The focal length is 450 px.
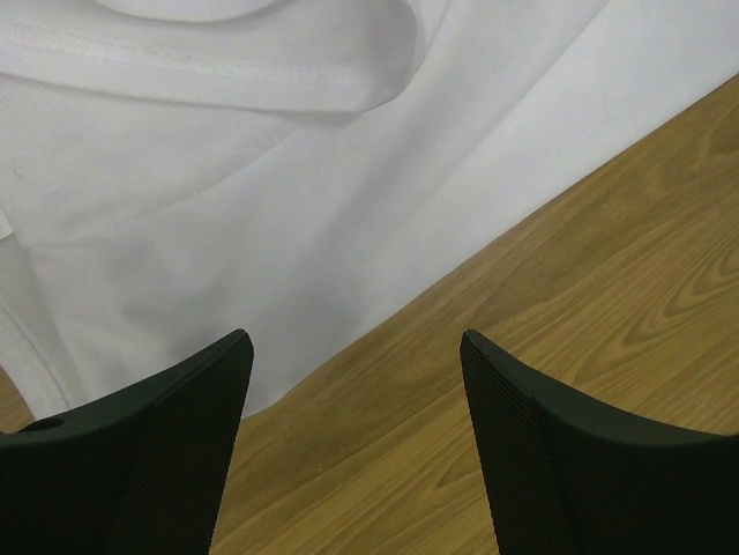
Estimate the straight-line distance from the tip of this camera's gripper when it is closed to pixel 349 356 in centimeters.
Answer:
5.2

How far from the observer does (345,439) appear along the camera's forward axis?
8.23 inches

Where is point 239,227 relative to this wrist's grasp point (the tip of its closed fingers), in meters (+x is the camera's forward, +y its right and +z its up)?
(0.022, -0.044, 0.040)

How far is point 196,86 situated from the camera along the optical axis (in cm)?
15.6

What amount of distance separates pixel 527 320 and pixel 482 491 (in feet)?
0.319

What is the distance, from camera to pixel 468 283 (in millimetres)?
207

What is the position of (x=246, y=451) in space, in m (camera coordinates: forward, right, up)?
(0.196, -0.055, -0.073)

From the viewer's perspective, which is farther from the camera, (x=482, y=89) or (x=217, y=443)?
(x=482, y=89)

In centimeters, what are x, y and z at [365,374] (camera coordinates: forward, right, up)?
(20.3, -0.3, -4.1)

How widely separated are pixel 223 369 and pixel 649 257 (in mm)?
219

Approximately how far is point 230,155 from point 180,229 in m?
0.033

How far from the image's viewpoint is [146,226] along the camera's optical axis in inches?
6.41

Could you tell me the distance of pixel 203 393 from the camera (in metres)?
0.109

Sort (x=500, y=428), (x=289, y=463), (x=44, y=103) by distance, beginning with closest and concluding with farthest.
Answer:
(x=500, y=428), (x=44, y=103), (x=289, y=463)

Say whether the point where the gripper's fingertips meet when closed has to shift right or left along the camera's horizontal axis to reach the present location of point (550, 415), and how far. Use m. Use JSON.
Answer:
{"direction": "right", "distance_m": 0.037}

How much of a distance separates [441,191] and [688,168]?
13.8cm

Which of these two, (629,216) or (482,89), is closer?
(482,89)

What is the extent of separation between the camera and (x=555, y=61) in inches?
7.55

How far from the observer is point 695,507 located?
4.7cm

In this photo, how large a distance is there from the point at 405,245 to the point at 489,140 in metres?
0.057

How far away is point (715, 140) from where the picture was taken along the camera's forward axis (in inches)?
8.97

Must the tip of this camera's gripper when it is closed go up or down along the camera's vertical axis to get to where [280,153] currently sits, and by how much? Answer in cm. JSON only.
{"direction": "up", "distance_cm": 6.7}

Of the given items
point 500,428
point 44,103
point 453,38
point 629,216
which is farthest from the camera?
point 629,216

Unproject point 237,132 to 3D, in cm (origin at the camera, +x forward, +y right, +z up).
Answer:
(16.3, -4.9, 5.5)

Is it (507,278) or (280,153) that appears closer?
(280,153)

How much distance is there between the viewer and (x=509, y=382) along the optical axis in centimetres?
9.9

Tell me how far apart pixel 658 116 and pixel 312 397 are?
209mm
